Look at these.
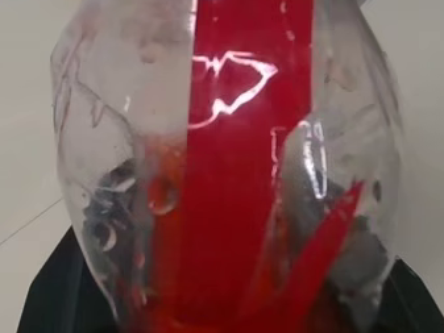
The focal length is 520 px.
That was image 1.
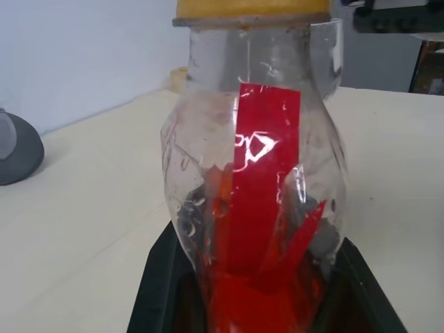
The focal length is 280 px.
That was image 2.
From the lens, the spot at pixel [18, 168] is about thirty-eight centimetres away.
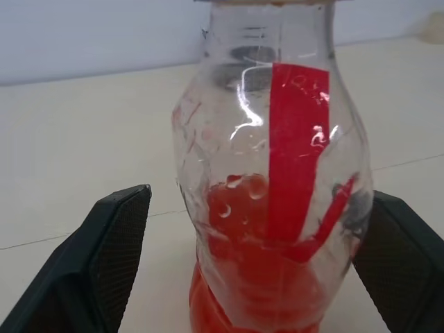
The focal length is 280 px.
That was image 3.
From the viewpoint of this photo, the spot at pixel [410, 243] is seven centimetres away.
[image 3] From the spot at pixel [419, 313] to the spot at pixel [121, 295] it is seven centimetres.
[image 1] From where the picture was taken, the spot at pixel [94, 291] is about seven centimetres away.
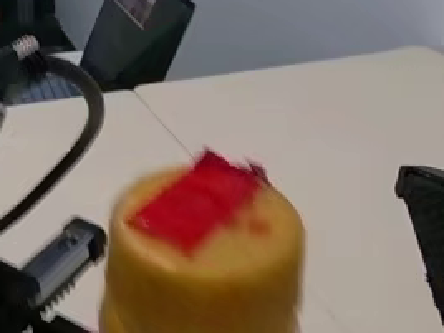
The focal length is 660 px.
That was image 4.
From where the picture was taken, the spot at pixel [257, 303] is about nine centimetres away.
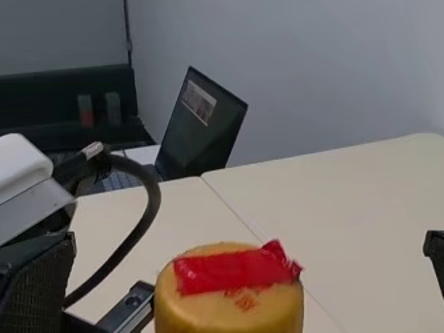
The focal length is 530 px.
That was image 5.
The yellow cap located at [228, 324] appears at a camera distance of nine centimetres.
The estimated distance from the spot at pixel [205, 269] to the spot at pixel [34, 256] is three centimetres.
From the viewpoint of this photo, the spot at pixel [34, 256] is eight centimetres away.
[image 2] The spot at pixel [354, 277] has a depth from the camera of six centimetres.
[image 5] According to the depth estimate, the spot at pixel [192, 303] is nine centimetres from the camera.
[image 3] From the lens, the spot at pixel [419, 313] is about six centimetres away.
